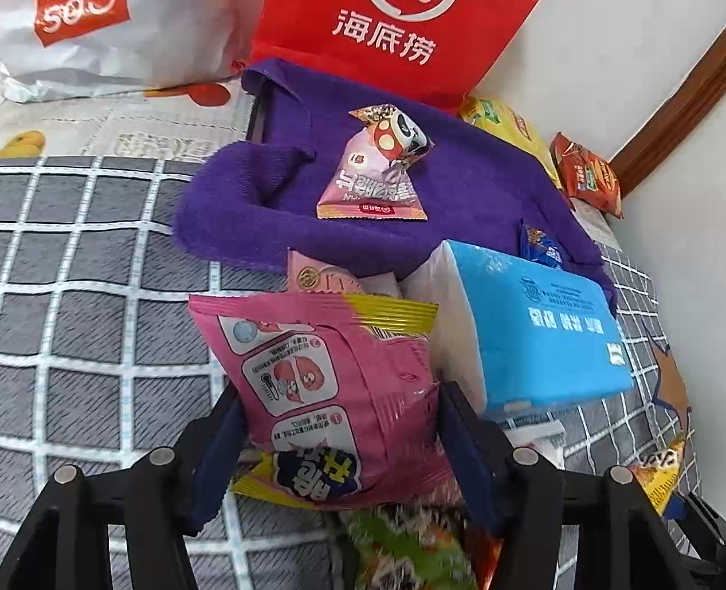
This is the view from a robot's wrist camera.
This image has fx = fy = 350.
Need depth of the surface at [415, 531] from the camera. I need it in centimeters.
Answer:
10.9 centimeters
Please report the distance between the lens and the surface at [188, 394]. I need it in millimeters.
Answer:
135 millimeters
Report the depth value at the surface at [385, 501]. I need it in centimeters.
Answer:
11.1 centimeters
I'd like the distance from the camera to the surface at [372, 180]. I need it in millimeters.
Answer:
212 millimeters
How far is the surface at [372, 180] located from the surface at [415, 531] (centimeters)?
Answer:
19.0 centimeters
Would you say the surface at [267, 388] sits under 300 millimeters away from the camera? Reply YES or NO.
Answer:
YES
